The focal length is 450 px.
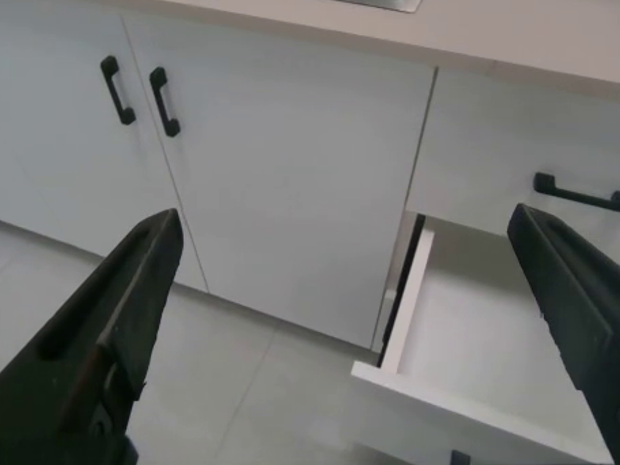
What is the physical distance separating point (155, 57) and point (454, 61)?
0.37 metres

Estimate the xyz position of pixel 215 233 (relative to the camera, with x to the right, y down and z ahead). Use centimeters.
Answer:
(-17.3, 0.1, 81.0)

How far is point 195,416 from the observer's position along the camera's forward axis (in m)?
0.92

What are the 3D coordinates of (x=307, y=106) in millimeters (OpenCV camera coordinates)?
(-3, -152, 539)

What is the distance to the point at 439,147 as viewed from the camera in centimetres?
51.5

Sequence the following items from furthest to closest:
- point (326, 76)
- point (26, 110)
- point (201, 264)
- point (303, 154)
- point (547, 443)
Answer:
point (201, 264) > point (26, 110) > point (303, 154) > point (326, 76) > point (547, 443)

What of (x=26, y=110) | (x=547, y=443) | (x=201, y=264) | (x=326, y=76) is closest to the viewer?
(x=547, y=443)

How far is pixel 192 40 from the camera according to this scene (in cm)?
52.7

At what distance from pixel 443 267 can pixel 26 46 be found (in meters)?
0.72

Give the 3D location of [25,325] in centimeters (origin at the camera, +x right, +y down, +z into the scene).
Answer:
(-68.1, 22.2, 105.4)

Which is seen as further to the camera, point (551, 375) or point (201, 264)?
point (201, 264)

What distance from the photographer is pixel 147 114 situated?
0.65 m

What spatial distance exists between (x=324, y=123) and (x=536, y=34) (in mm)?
245

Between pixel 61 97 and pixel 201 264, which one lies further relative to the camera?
pixel 201 264

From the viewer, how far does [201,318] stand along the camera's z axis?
1.05 m

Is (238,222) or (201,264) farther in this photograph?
(201,264)

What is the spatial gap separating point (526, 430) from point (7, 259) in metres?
1.26

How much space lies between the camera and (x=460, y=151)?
51.0cm

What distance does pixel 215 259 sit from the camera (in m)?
0.88

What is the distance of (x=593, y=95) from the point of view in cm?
40.1

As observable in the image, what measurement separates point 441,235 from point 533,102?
37.6 centimetres

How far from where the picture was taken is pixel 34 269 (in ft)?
3.77

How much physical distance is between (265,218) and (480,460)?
0.45 m
